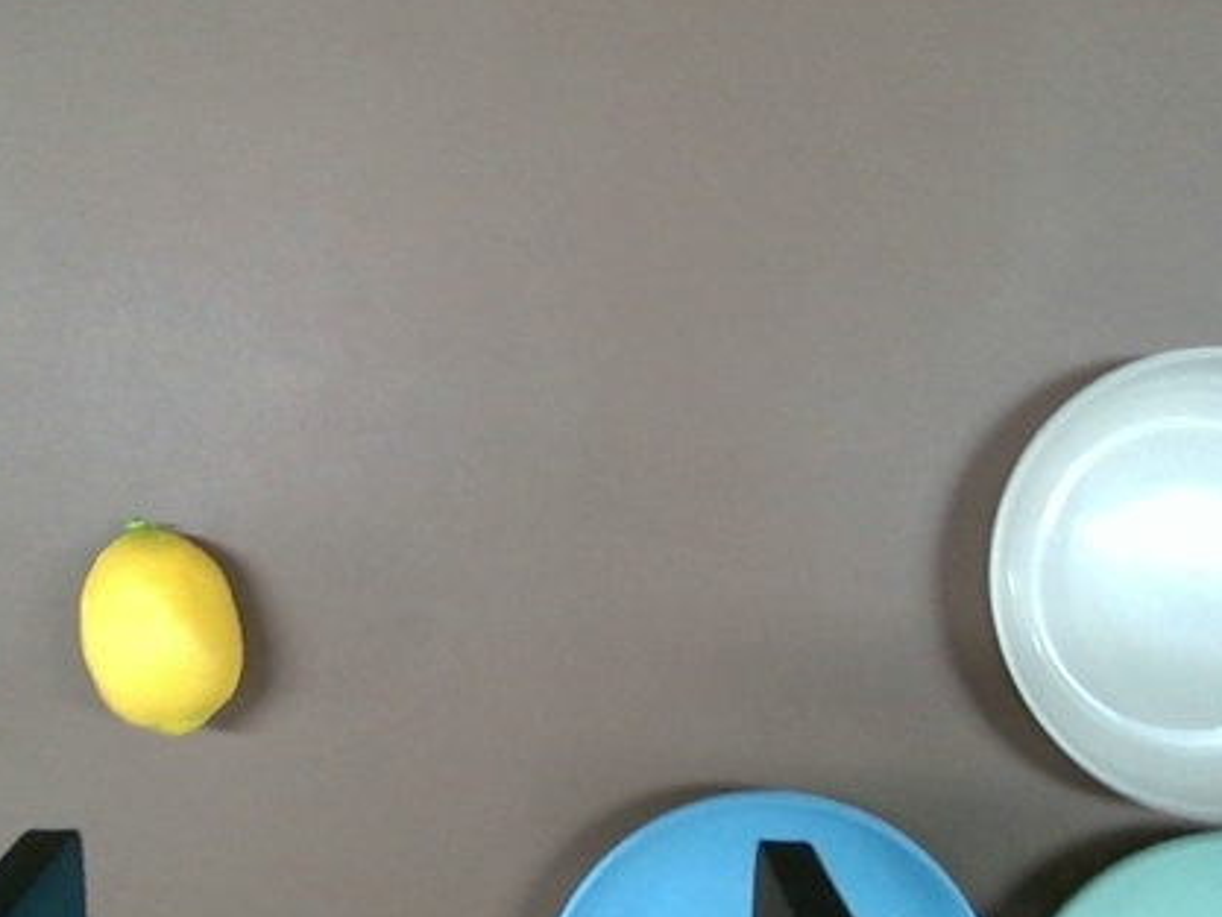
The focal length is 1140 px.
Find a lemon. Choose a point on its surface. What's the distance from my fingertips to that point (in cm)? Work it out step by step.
Where the fingertips would meet: pixel (421, 896), depth ≈ 16.4 cm
Lemon: pixel (162, 628), depth ≈ 43.7 cm
Forward = object depth - fingertip depth = 43.7 - 16.4 = 27.3 cm
Right of the fingertips ≈ -11.7 cm
Down from the fingertips ≈ 0.0 cm
Total distance = √(forward² + right² + down²) = √(27.3² + (-11.7)² + 0.0²) = 29.7 cm
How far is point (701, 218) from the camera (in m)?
0.512
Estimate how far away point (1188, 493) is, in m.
0.495
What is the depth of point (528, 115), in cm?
51.6
